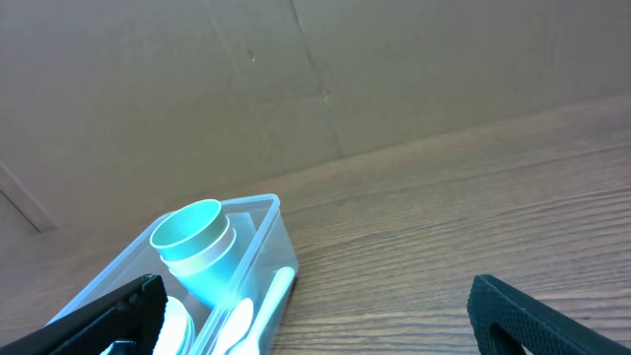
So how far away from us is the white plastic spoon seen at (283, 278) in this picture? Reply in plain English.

The depth is 0.358 m.

